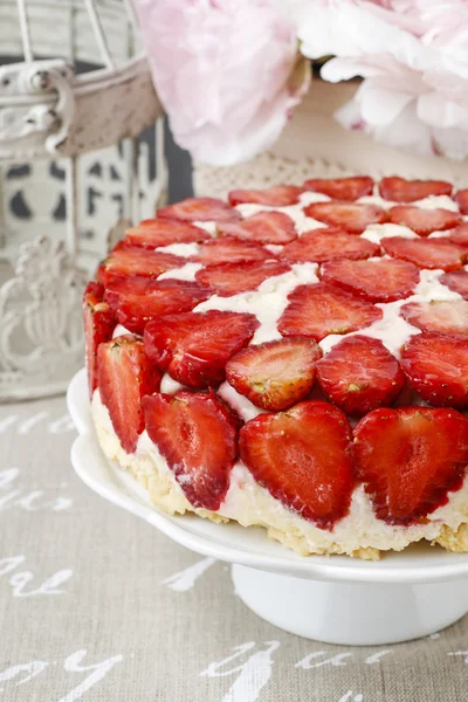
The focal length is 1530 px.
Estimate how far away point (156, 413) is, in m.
0.497
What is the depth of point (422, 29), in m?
0.611
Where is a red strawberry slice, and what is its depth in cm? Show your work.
Pixel: (303, 460)
Opposite edges: (269, 414), (343, 516)
Size in pixels = √((343 − 269)² + (516 − 414)²) = 126 px
Actual size ≈ 3.9 cm
Depth = focal length × actual size ÷ size in pixels = 1530 × 3.9 ÷ 126 = 47.4 cm
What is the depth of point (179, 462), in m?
0.498
